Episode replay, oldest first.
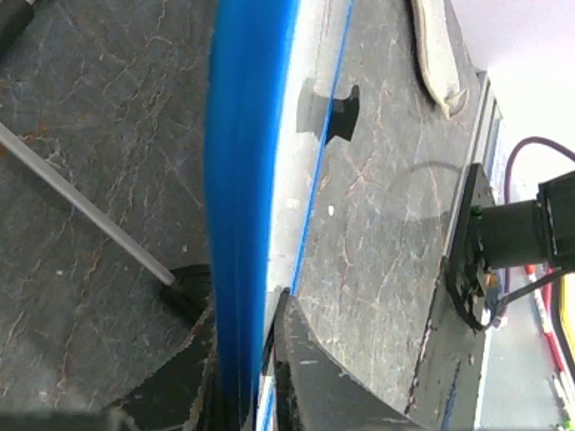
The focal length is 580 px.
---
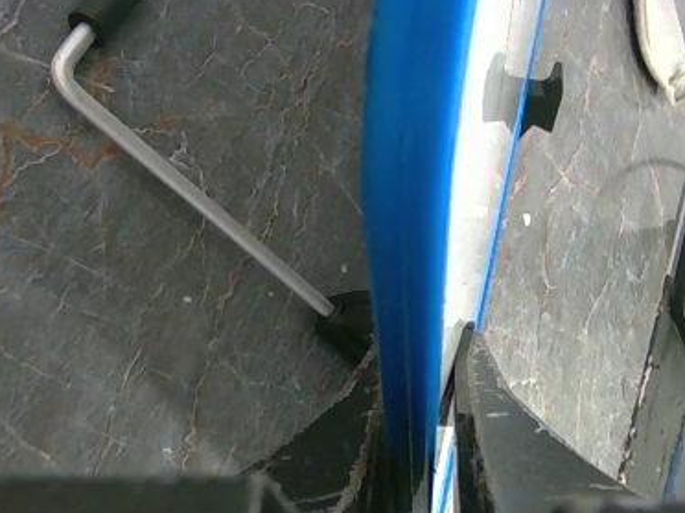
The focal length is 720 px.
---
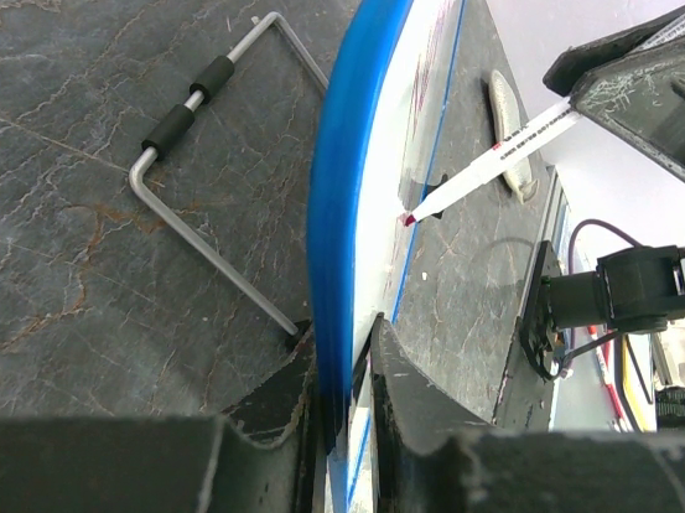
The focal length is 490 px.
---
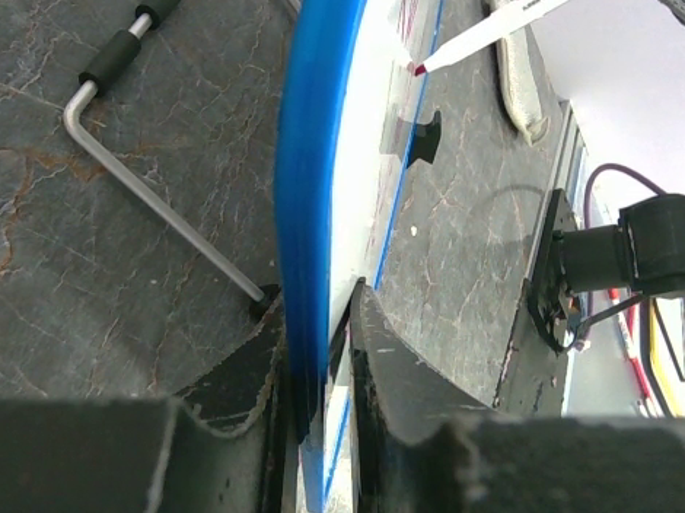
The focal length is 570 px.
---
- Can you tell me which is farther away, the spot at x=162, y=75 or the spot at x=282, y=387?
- The spot at x=162, y=75.
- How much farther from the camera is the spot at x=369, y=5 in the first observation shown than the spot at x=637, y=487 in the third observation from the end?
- 84 mm.
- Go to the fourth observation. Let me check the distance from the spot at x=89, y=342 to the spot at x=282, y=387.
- 109 mm.
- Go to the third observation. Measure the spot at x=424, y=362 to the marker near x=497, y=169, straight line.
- 190 mm.
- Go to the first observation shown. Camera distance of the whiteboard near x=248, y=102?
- 67 mm.
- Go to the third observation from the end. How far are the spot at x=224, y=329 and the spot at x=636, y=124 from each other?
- 389 mm.
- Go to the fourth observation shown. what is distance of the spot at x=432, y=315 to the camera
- 368 mm.
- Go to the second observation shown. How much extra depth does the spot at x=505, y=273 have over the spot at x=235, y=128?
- 102 mm.
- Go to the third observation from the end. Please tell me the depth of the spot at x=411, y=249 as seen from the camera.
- 75 mm.
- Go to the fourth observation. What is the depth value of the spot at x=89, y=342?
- 181 mm.
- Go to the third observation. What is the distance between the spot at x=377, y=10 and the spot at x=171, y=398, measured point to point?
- 164 mm.
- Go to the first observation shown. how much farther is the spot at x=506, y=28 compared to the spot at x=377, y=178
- 334 mm.
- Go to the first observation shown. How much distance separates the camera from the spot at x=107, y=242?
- 210 mm.
